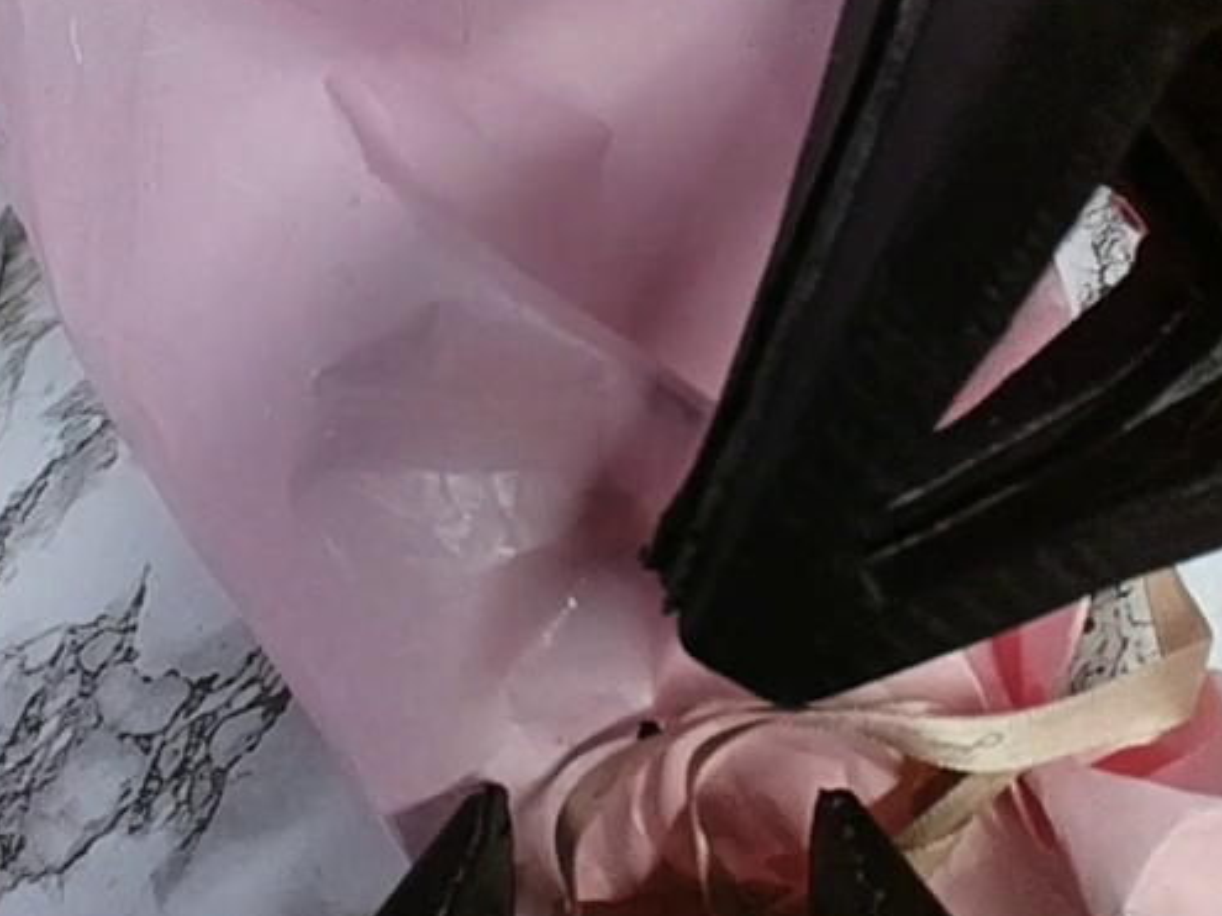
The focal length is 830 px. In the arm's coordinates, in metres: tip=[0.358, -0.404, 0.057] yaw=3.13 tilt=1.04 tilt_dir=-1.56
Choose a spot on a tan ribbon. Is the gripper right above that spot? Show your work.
Tan ribbon: at (986, 751)
Spot straight below the gripper: (660, 831)
Gap right in the picture ~ 0.040 m
Gap up in the picture ~ 0.005 m
Picture right, in the arm's axes = (cos(yaw), sin(yaw)) = (cos(3.13), sin(3.13)) = (-1.000, 0.012)
Picture up, in the arm's axes = (-sin(yaw), cos(yaw)) = (-0.012, -1.000)
Move = gap right * picture right + gap up * picture up = 0.040 * (-1.000, 0.012) + 0.005 * (-0.012, -1.000) = (-0.040, -0.005) m
New position = tip + move = (0.358, -0.404) + (-0.040, -0.005) = (0.318, -0.409) m
Length of the move = sqrt((-0.040)**2 + (-0.005)**2) = 0.040 m
Lined up (within 0.02 m)? 0.040 >= 0.02, so no
